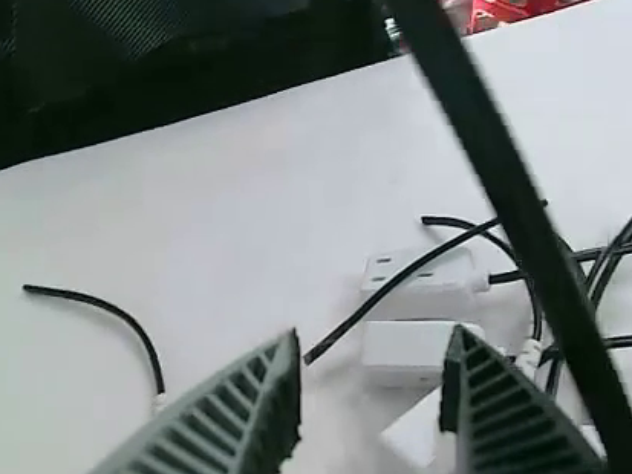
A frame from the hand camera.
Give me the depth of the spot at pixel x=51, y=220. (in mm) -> 440 mm
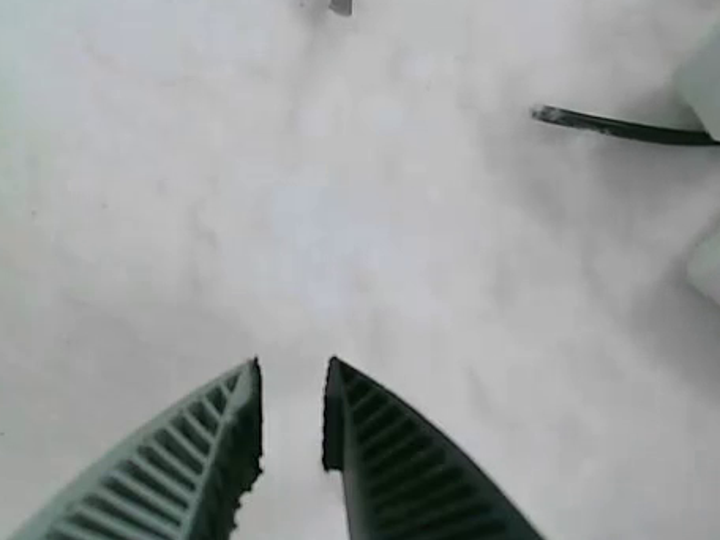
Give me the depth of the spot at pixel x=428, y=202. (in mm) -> 164 mm
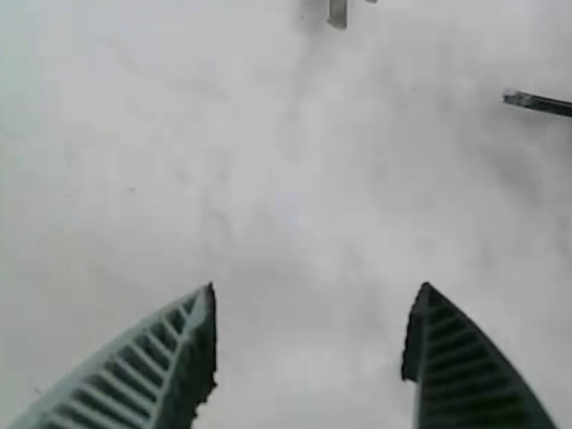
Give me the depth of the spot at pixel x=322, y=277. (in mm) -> 164 mm
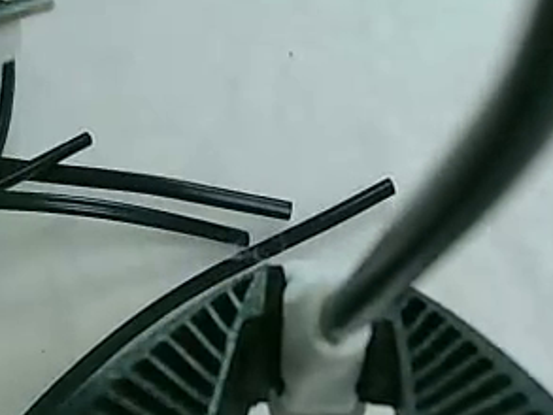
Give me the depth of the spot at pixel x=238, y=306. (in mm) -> 126 mm
